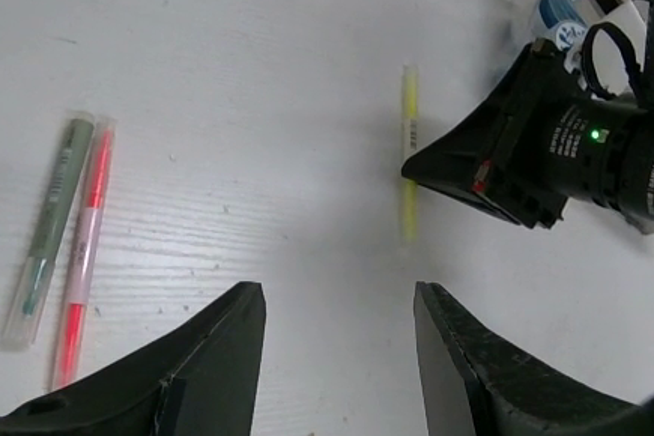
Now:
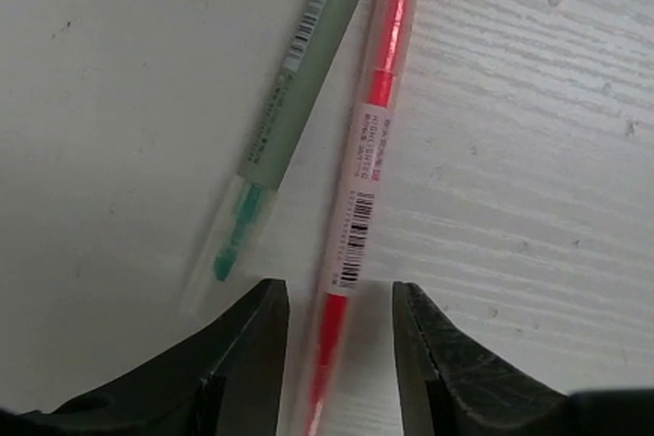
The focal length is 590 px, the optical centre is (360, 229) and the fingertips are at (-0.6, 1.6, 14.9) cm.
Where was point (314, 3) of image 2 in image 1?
[60, 170]
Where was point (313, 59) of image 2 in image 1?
[64, 197]
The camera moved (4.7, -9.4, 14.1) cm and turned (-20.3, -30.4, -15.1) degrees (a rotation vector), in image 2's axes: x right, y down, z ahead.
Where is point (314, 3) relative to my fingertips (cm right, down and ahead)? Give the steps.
Same point in image 1: (60, 170)
Lens distortion: small
Corrected for the turn = (60, 170) rotated by (20.3, 30.4, 15.1) degrees = (436, -80)
Disparity in x = 436 - 314 = 122 px
Pixels from centre = 436 - 360 = 76 px
Depth = (focal length × move right - pixels from centre × move ahead) / disparity = (590 × 4.7 - 76 × 14.1) / 122 = (2773 - 1071.6) / 122 = 1701.4 / 122 = 13.9 cm
Right of the camera = (x - centre x) × depth / focal length = (314 - 360) × 13.9 / 590 = -1.1 cm
Down from the camera = (y - centre y) × depth / focal length = (3 - 229) × 13.9 / 590 = -5.3 cm
Offset = (right, down, depth) - fingertips = (-1.1, -5.3, 13.9) - (-0.6, 1.6, 14.9) = (-0.5, -6.9, -1.0) cm
Between the fingers? no
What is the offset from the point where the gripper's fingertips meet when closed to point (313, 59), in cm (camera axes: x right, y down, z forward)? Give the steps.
Same point in image 1: (64, 197)
Lens distortion: small
Corrected for the turn = (64, 197) rotated by (20.3, 30.4, 15.1) degrees = (434, -50)
Disparity in x = 434 - 313 = 121 px
Pixels from centre = 434 - 360 = 74 px
Depth = (focal length × move right - pixels from centre × move ahead) / disparity = (590 × 4.7 - 74 × 14.1) / 121 = (2773 - 1043.4) / 121 = 1729.6 / 121 = 14.3 cm
Right of the camera = (x - centre x) × depth / focal length = (313 - 360) × 14.3 / 590 = -1.1 cm
Down from the camera = (y - centre y) × depth / focal length = (59 - 229) × 14.3 / 590 = -4.1 cm
Offset = (right, down, depth) - fingertips = (-1.1, -4.1, 14.3) - (-0.6, 1.6, 14.9) = (-0.5, -5.7, -0.6) cm
Between the fingers? no
